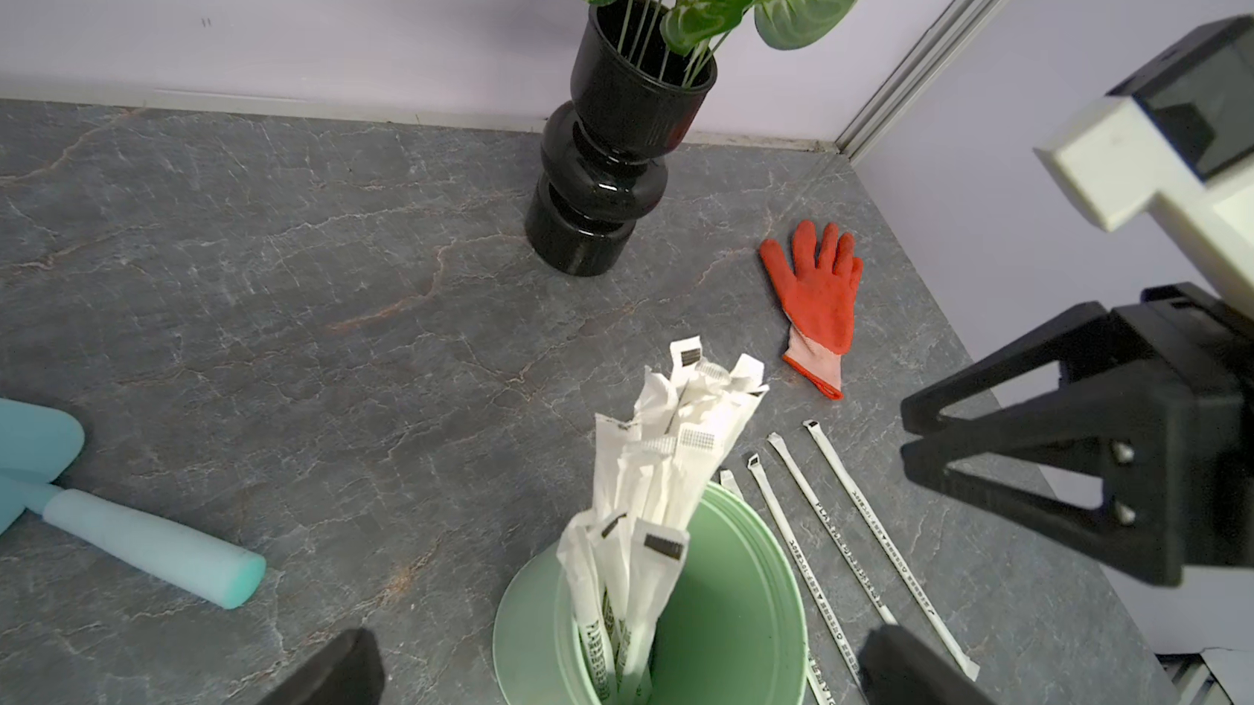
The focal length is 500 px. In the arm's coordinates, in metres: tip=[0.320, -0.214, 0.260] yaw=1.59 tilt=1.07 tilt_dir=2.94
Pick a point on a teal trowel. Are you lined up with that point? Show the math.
Teal trowel: at (45, 488)
Where the gripper would land, going straight down: (454, 691)
Offset right in the picture ≈ -0.213 m
Offset up in the picture ≈ 0.079 m
Picture right, in the arm's axes = (cos(yaw), sin(yaw)) = (cos(1.59), sin(1.59)) = (-0.019, 1.000)
Picture up, in the arm's axes = (-sin(yaw), cos(yaw)) = (-1.000, -0.019)
Move = offset right × picture right + offset up × picture up = -0.213 × (-0.019, 1.000) + 0.079 × (-1.000, -0.019) = (-0.075, -0.215) m
New position = tip + move = (0.320, -0.214) + (-0.075, -0.215) = (0.245, -0.429) m
Distance to move = √((-0.075)² + (-0.215)²) = 0.228 m
Lined up (within 0.02 m)? 0.228 ≥ 0.02, so no
